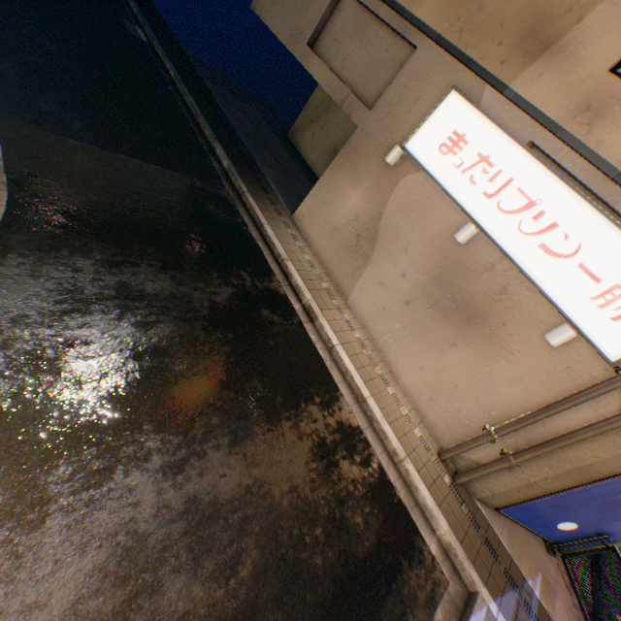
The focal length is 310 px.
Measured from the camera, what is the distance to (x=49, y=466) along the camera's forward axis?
3.21m

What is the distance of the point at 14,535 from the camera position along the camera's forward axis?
2785mm

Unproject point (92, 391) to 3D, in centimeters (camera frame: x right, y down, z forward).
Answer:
(-271, 101, 386)

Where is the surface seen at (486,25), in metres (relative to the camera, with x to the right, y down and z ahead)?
(3.73, -6.03, 6.57)

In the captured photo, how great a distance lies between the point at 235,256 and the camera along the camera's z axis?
7.44 m

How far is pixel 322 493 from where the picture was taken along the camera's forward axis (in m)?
4.96

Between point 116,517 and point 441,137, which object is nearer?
point 116,517

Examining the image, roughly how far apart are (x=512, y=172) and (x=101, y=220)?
7880mm

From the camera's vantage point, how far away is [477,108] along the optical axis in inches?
257

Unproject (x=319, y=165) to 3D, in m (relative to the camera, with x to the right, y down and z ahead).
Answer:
(0.45, -7.12, 15.23)

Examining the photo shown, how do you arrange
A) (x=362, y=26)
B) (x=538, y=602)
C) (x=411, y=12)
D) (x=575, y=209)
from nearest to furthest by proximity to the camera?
1. (x=575, y=209)
2. (x=538, y=602)
3. (x=411, y=12)
4. (x=362, y=26)

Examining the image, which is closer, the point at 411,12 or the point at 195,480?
the point at 195,480

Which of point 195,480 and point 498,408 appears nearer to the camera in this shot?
point 195,480

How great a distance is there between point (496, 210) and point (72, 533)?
8.14 metres

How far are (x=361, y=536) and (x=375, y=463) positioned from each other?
1.39 m

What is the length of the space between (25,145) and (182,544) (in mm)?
7057

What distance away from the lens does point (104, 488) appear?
336 cm

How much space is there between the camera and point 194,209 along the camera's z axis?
7.61 meters

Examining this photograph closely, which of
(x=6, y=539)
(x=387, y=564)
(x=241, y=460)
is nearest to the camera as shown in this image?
(x=6, y=539)

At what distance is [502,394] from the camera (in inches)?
259

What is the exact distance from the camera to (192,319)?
5.50 m

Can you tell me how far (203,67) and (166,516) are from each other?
1839cm

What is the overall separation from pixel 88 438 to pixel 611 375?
784 centimetres
